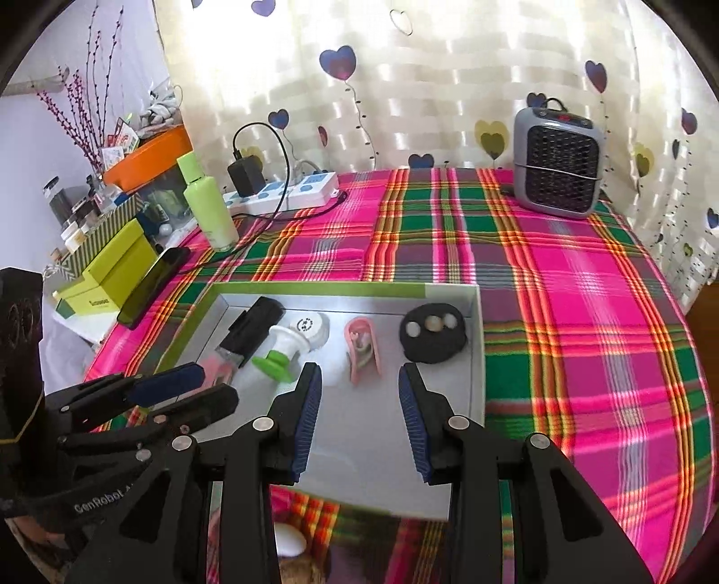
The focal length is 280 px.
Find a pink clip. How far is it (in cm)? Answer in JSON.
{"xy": [360, 337], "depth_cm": 19.2}
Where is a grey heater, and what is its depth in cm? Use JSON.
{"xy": [557, 147], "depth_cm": 20.7}
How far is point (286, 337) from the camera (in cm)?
19.9
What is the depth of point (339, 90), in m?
0.36
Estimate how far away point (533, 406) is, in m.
0.14
